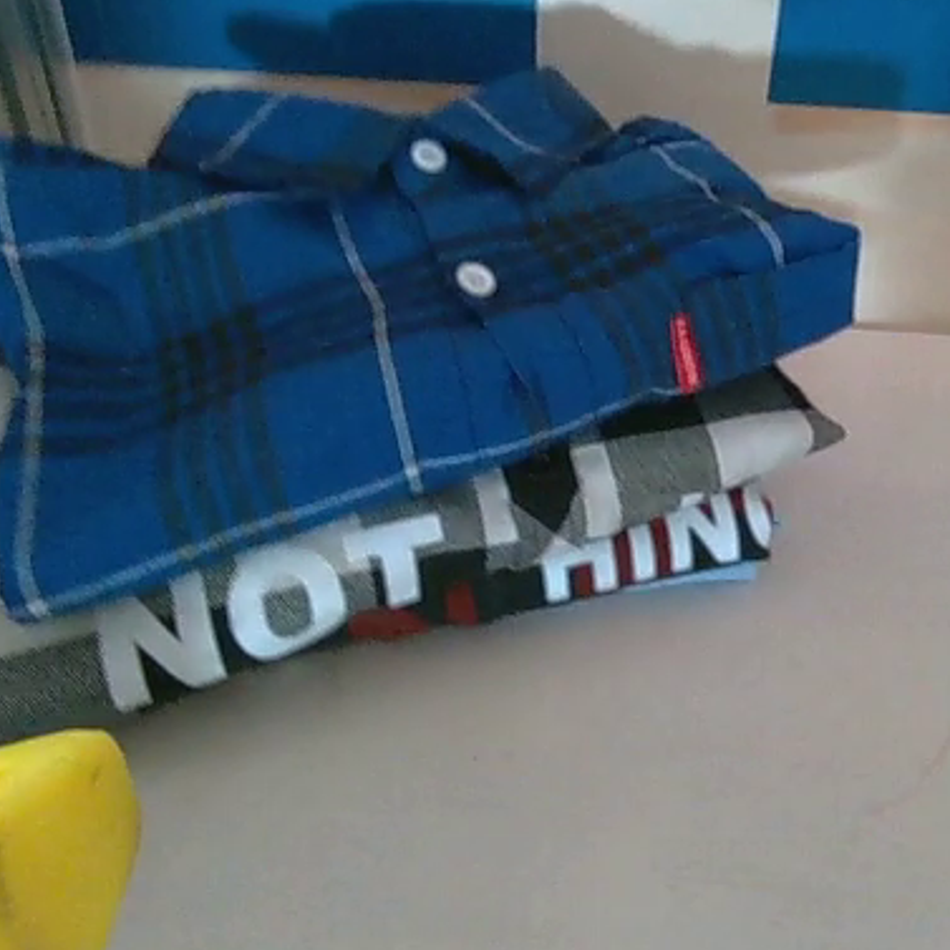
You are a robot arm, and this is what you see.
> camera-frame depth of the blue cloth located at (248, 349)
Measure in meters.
0.31 meters
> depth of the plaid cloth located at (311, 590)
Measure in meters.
0.30 meters
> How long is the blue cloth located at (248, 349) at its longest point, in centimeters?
26 centimeters
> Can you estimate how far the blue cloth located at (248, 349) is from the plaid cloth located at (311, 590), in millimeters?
78 millimeters
